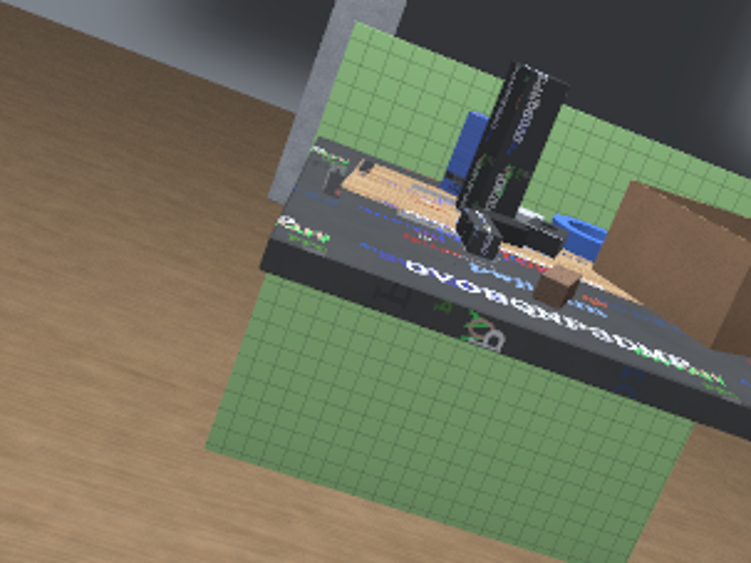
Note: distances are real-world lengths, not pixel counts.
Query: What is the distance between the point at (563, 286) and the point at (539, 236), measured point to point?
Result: 215mm.
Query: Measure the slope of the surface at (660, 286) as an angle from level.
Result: 90 deg.
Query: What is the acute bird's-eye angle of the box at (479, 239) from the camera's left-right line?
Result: 86 deg.
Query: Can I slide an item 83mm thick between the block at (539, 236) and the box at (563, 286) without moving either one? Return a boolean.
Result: True
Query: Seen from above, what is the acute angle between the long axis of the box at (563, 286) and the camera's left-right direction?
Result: 67 deg.
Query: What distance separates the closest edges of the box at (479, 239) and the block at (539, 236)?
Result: 64mm.
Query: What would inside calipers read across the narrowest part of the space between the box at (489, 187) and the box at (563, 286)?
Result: 174mm.
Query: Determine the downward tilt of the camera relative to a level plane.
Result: 16 deg.
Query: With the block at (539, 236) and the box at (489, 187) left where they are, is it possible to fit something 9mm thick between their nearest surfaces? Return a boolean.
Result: True
